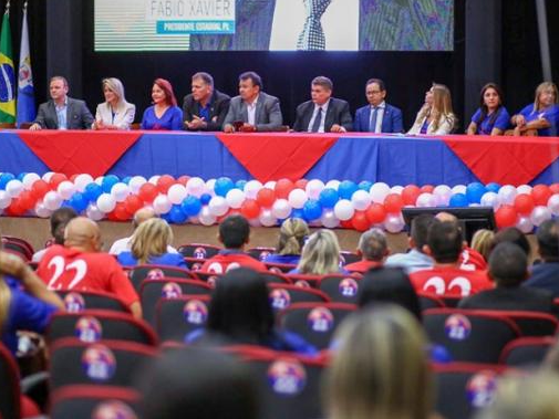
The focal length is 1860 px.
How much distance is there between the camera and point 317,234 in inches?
369

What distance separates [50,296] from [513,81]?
14.8 metres

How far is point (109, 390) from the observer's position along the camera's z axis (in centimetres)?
428

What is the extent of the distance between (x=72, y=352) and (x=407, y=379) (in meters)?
2.09

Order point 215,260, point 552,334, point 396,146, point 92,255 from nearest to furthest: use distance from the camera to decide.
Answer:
point 552,334 → point 92,255 → point 215,260 → point 396,146

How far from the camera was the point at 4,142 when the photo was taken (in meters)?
16.6

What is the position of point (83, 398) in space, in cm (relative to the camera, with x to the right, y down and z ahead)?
(-45, 44, 430)

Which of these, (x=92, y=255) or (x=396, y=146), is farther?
(x=396, y=146)

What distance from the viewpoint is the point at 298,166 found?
50.7 ft

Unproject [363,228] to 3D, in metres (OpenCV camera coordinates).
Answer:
(0.66, 0.15, 14.53)

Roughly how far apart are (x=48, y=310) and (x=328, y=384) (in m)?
3.25

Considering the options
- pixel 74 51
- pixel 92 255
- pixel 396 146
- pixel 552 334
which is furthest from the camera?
pixel 74 51

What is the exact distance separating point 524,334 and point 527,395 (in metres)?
3.82

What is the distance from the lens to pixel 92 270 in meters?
8.22

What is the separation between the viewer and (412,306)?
6364 mm

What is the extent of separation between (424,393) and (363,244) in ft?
20.9

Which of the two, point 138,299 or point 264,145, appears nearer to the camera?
point 138,299

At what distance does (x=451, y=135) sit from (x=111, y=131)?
3.08m

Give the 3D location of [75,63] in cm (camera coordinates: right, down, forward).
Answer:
(-231, -165, 2101)

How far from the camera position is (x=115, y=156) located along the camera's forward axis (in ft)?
53.2

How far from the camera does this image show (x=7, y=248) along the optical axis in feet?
37.9

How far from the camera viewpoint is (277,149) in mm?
15459
